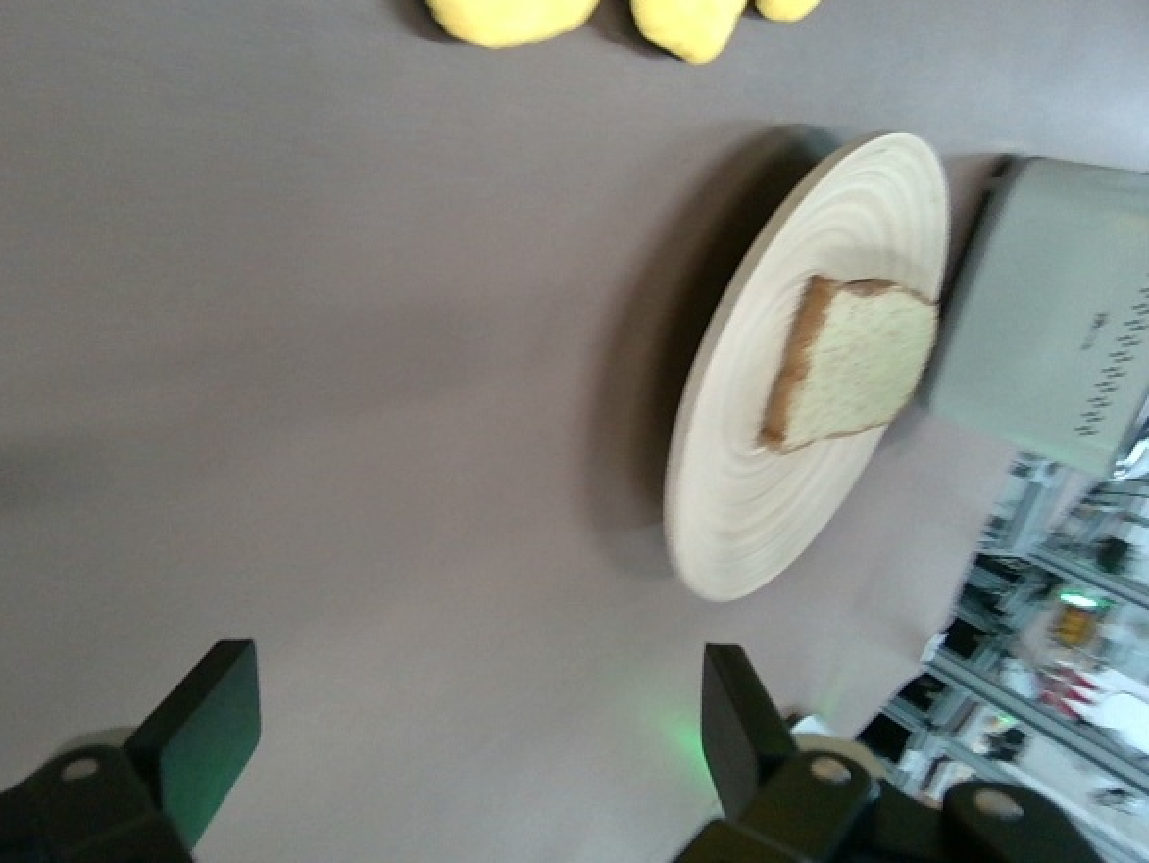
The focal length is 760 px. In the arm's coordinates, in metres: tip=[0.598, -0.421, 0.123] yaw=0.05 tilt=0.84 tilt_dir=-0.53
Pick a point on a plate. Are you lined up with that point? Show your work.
Plate: at (867, 214)
Spot straight below the gripper: (224, 457)
Offset right in the picture ~ 0.380 m
Offset up in the picture ~ 0.010 m
Picture right, in the arm's axes = (cos(yaw), sin(yaw)) = (cos(0.05), sin(0.05)) = (0.999, 0.050)
Picture up, in the arm's axes = (-sin(yaw), cos(yaw)) = (-0.050, 0.999)
Move = offset right * picture right + offset up * picture up = 0.380 * (0.999, 0.050) + 0.010 * (-0.050, 0.999) = (0.379, 0.029) m
Target = tip + move = (0.598, -0.421) + (0.379, 0.029) = (0.977, -0.392) m
Length of the move = sqrt(0.379**2 + 0.029**2) = 0.380 m
Lined up (within 0.02 m)? 0.380 >= 0.02, so no
